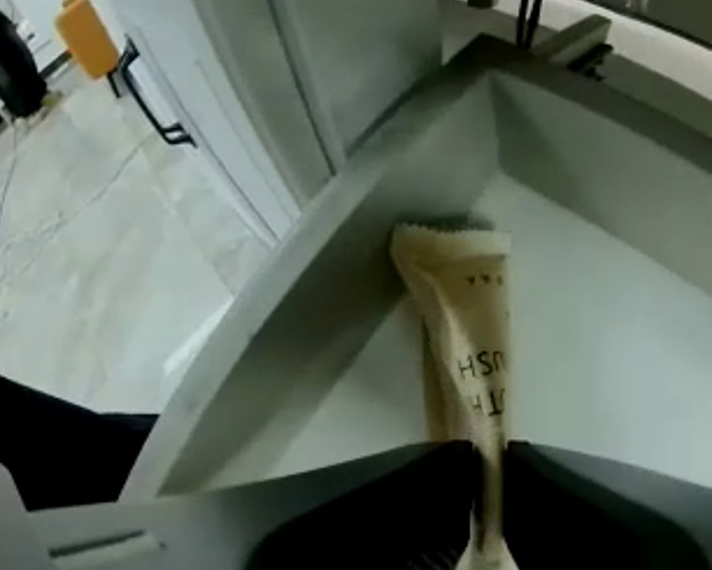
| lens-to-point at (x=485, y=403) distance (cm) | 10 |
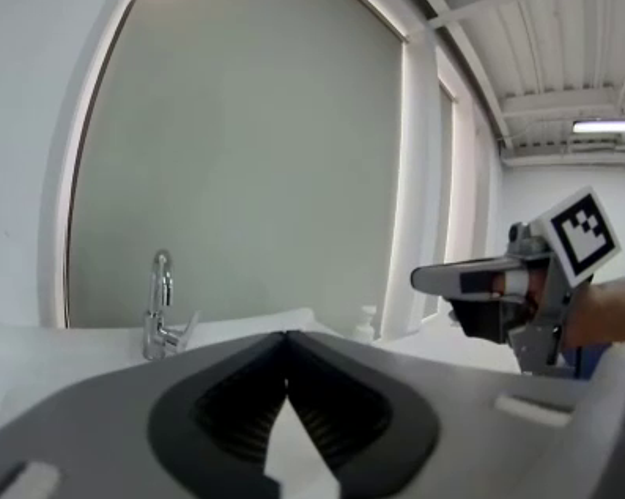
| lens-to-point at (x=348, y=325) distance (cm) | 124 |
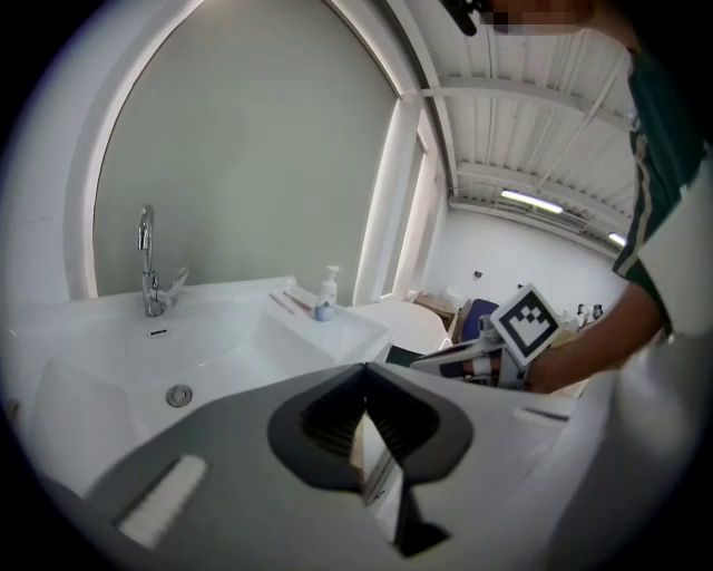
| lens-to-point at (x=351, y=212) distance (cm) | 112 |
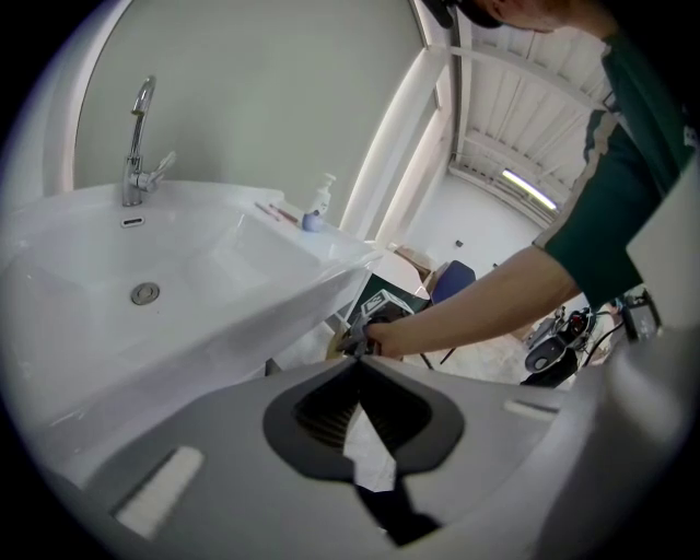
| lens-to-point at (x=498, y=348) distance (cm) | 230 |
